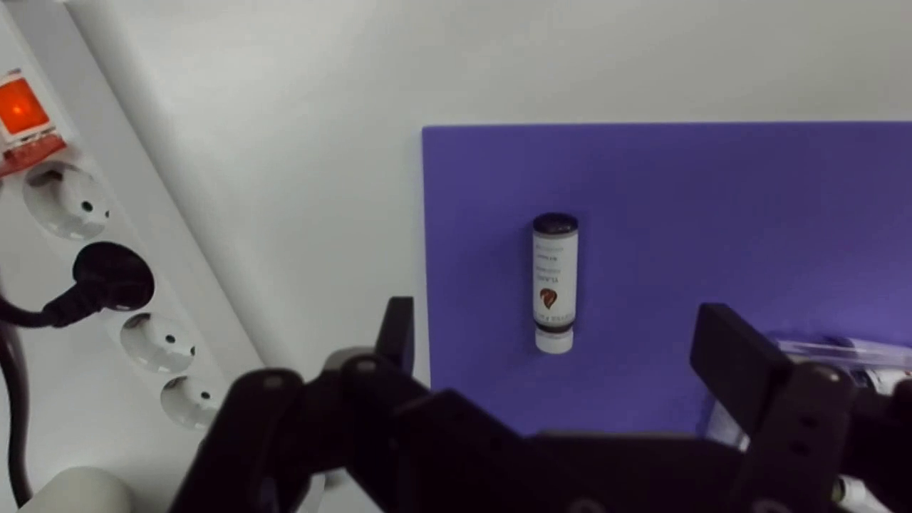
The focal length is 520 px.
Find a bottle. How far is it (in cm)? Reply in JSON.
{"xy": [556, 226], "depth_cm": 27.2}
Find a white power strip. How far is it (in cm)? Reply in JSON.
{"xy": [134, 350], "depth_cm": 28.7}
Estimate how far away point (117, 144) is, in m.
0.258
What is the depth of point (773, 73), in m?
0.261
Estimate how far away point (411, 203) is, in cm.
29.0
